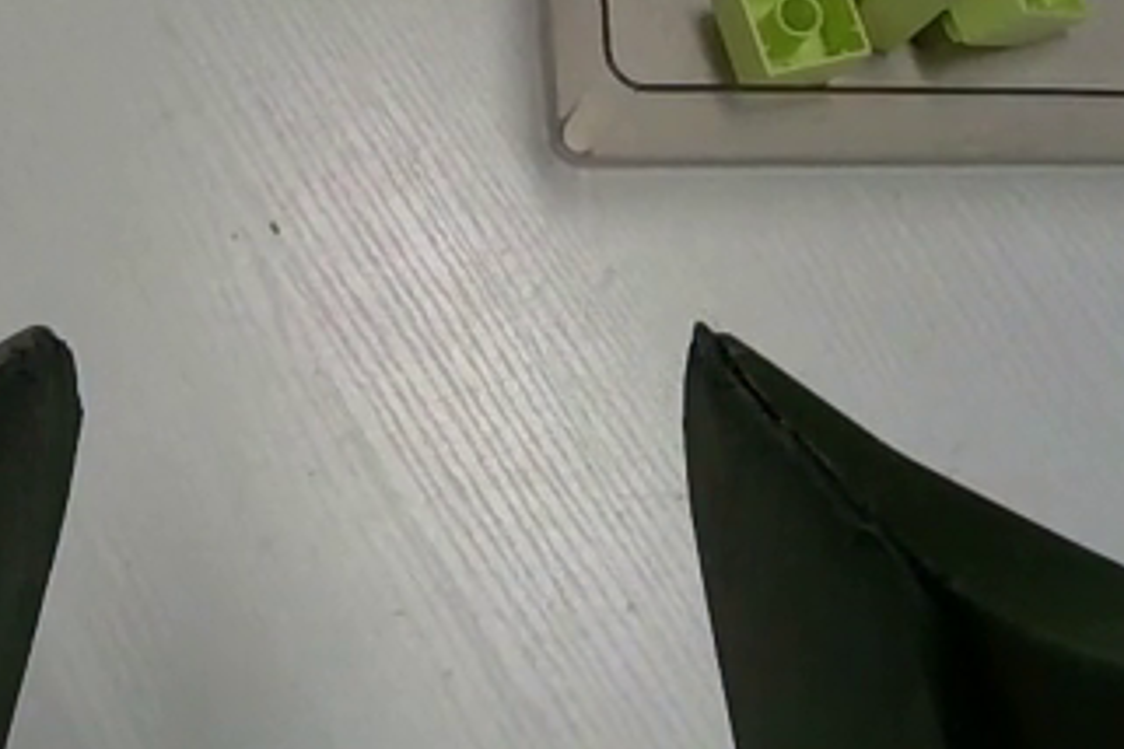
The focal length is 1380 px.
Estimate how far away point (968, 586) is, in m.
0.08
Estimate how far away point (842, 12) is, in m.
0.38
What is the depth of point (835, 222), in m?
0.39
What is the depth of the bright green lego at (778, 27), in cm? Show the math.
True span ≈ 3.7 cm
Endpoints: (727, 45), (853, 3)
Span in the image = √((853 - 727)² + (45 - 3)²) = 133 px
Distance = focal length × true span / span in the image = 1380 × 3.7 / 133 = 38.4 cm
